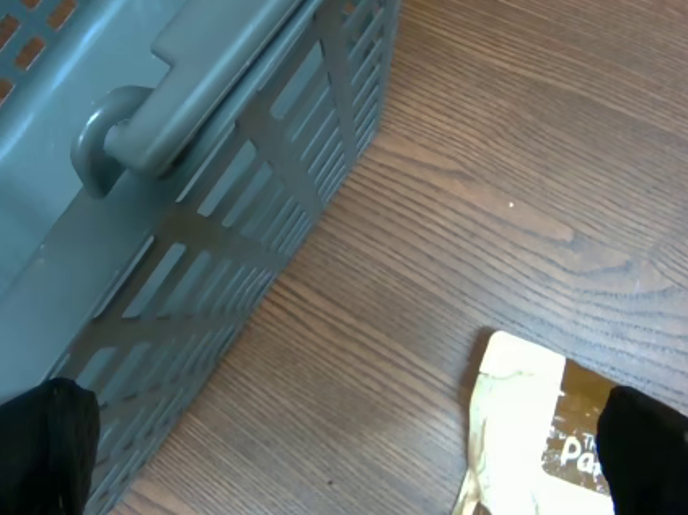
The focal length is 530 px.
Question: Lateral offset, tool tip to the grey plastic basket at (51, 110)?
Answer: I'd say 0.214 metres left.

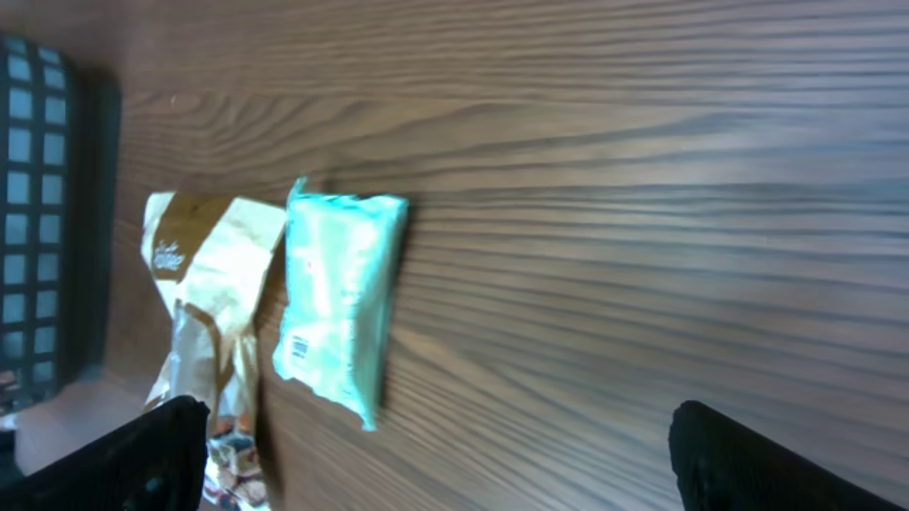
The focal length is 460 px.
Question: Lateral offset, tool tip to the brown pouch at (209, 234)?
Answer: I'd say 0.156 metres left.

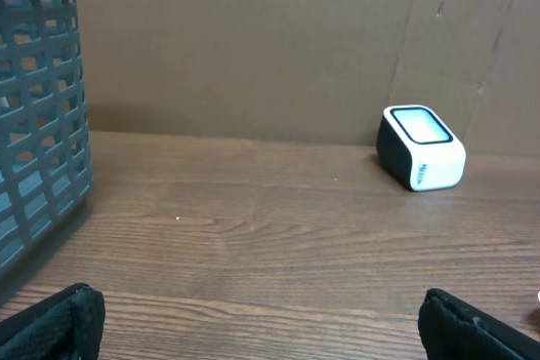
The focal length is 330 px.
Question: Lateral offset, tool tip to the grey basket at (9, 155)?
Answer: I'd say 0.190 metres left.

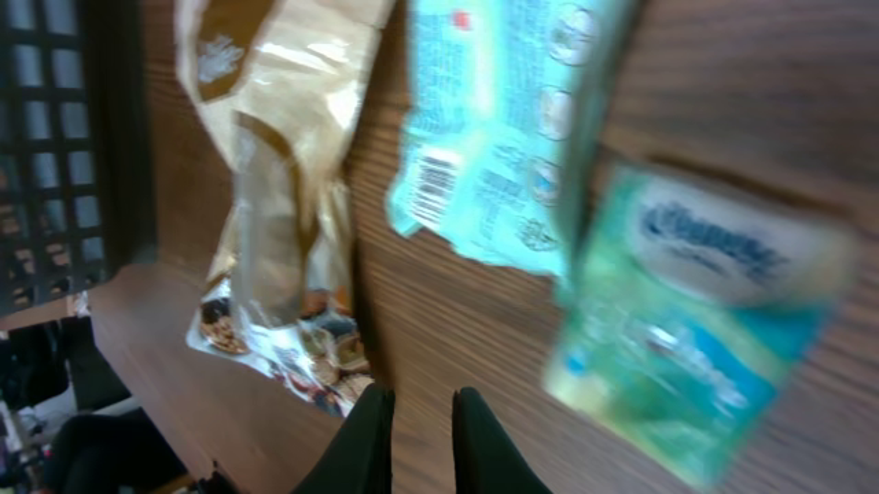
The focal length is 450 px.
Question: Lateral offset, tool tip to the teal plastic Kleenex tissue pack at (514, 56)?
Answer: I'd say 0.022 metres right.

